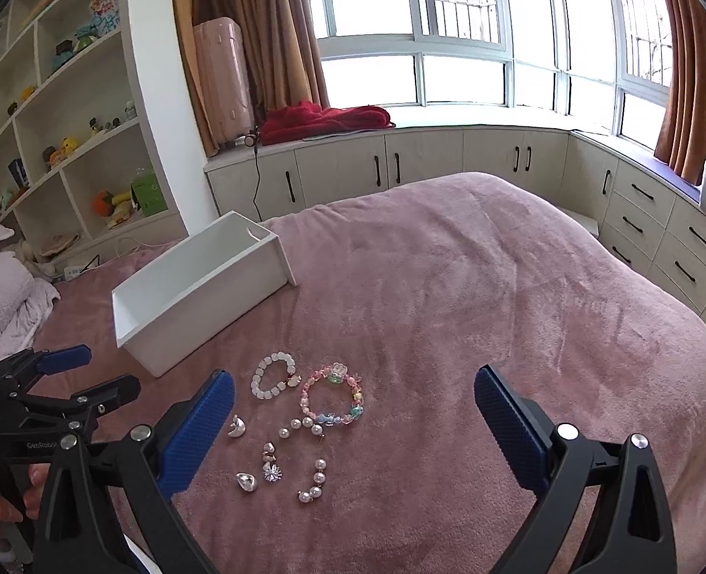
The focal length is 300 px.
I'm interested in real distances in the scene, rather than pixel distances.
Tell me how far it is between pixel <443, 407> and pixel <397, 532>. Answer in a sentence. The real-world distance between pixel <443, 407> and pixel <397, 532> is approximately 13.8 cm.
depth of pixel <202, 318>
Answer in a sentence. The distance between the lens and pixel <202, 318> is 39.7 cm.
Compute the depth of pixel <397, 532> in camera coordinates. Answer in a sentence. As far as I can tell, pixel <397, 532> is 18.3 cm from the camera.
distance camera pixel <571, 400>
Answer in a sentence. The distance from the camera to pixel <571, 400> comes out to 22.7 cm.
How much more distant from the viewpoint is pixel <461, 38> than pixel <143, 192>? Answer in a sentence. The difference in camera distance, pixel <461, 38> minus pixel <143, 192>, is 55.4 cm.
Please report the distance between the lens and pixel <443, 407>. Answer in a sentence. The camera sees pixel <443, 407> at a depth of 28.2 cm.
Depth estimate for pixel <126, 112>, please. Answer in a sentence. Seen from the camera, pixel <126, 112> lies at a depth of 53.5 cm.
